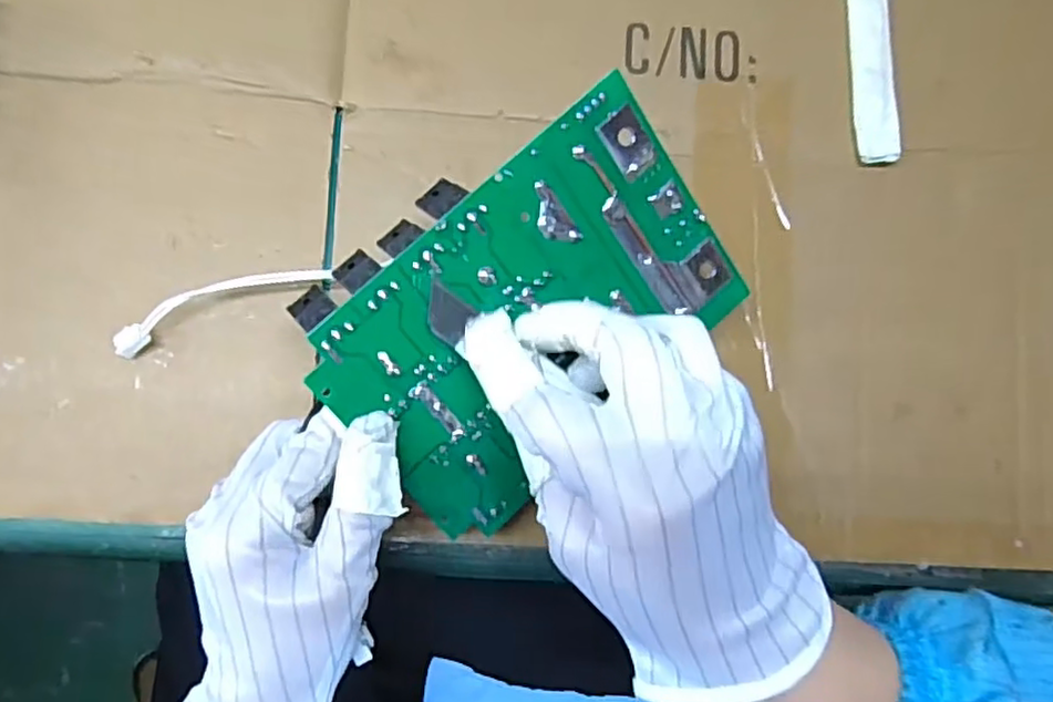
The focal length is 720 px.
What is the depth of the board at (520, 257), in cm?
29.0
